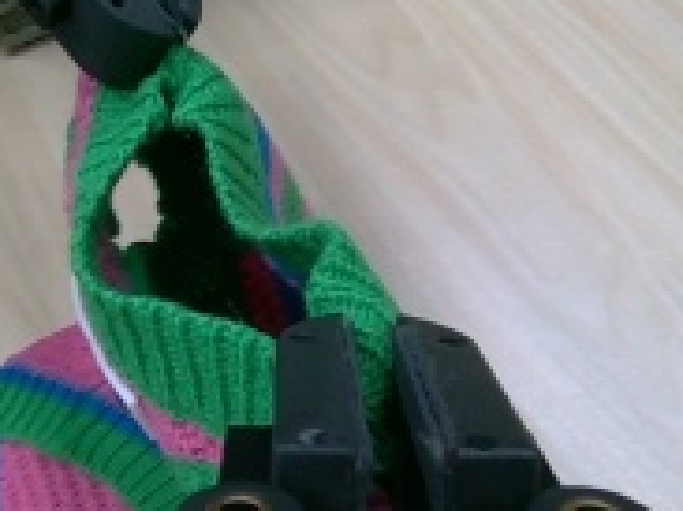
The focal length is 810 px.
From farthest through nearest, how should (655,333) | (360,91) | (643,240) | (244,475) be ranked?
(360,91), (643,240), (655,333), (244,475)

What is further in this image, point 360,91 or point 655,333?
point 360,91

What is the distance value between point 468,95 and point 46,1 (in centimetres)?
19.0

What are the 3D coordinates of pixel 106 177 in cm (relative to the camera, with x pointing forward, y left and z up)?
(14.3, 4.2, 1.4)

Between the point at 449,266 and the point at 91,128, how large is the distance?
0.457ft

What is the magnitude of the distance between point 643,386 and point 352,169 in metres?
0.124

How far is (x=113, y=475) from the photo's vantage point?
20.9 centimetres

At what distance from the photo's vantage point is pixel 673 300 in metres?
0.253

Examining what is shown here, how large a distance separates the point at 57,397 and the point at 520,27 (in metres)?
0.228

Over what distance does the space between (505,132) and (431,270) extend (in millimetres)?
66

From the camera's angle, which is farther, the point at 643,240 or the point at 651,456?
the point at 643,240

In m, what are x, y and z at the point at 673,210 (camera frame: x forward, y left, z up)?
(0.273, -0.107, 0.014)

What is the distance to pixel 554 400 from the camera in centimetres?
23.6

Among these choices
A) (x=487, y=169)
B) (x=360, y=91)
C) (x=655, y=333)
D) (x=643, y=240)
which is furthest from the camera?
(x=360, y=91)

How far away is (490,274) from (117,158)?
14.9 centimetres

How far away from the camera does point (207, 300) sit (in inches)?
6.09

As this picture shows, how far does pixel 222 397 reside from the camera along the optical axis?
98 mm

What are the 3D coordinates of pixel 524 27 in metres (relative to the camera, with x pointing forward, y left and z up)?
(0.335, -0.072, 0.089)

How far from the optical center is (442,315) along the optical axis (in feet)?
0.843

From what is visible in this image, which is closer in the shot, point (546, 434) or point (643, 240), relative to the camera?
point (546, 434)

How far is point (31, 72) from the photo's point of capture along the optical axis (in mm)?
352

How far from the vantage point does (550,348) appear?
246 mm

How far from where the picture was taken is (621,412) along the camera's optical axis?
232 millimetres
